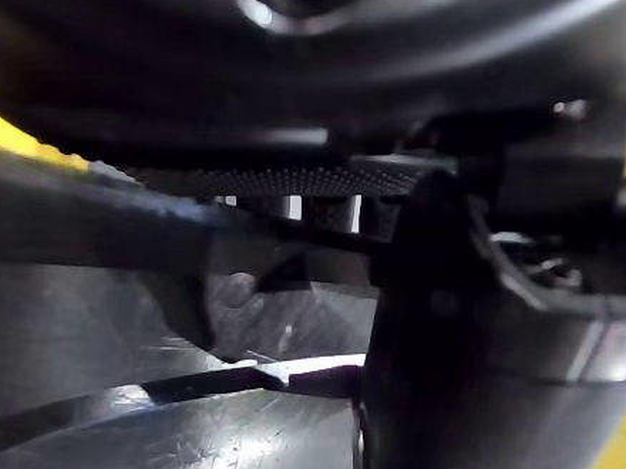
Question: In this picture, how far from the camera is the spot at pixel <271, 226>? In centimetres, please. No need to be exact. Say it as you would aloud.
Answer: eight centimetres

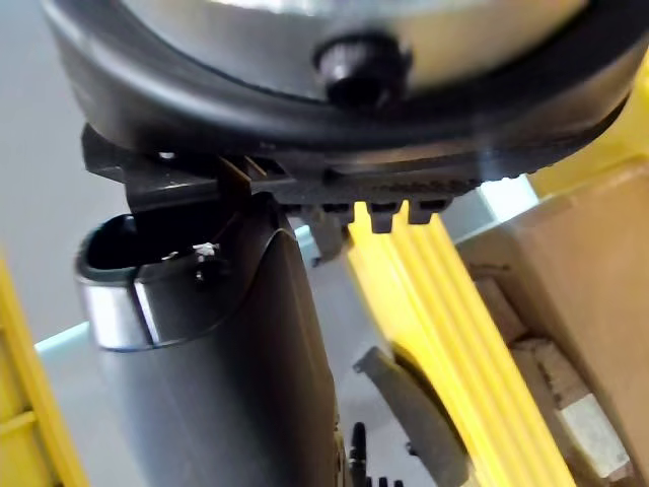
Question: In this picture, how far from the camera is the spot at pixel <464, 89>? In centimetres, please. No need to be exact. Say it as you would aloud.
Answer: five centimetres

